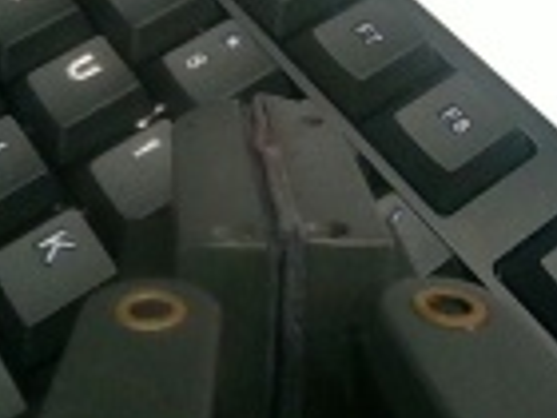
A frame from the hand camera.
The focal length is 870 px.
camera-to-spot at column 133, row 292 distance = 0.073 m
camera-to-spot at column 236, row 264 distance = 0.078 m
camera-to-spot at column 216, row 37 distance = 0.134 m
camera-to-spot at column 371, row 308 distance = 0.076 m
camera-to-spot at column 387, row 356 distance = 0.071 m
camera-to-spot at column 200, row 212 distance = 0.082 m
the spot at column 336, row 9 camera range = 0.141 m
